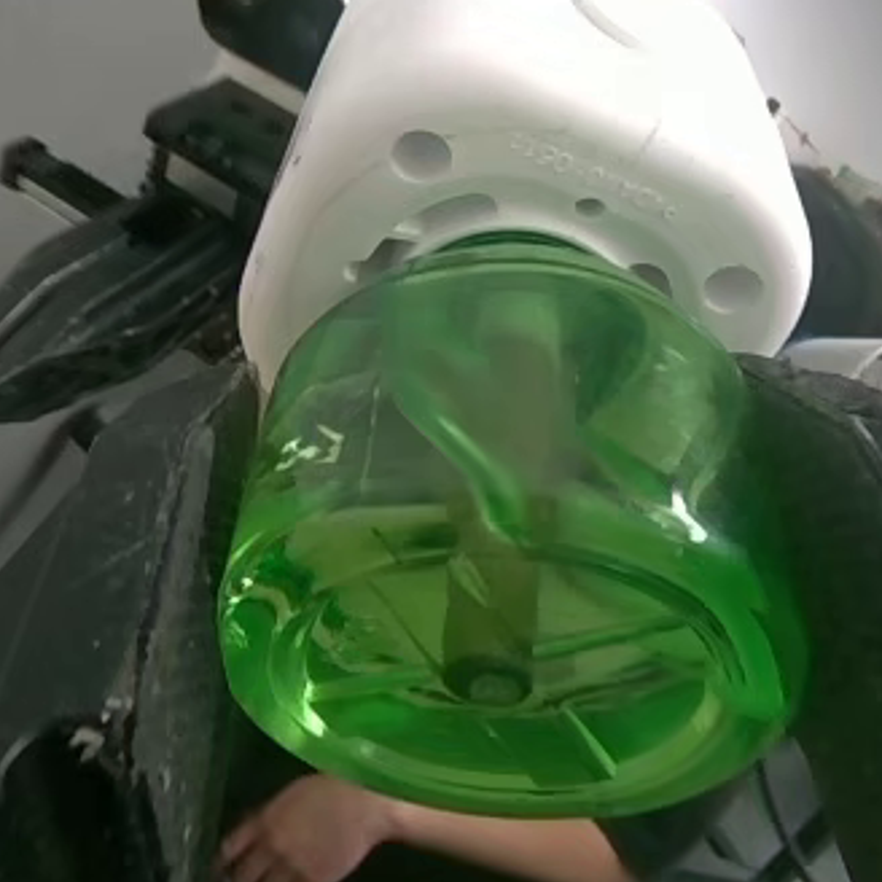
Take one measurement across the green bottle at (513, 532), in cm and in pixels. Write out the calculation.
Physical span ≈ 4.8 cm
Endpoints: (513, 237), (513, 816)
Span in pixels = 816 - 237 = 579 px
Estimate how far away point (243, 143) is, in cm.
21.8
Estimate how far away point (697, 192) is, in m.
0.100
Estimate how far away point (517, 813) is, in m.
0.089
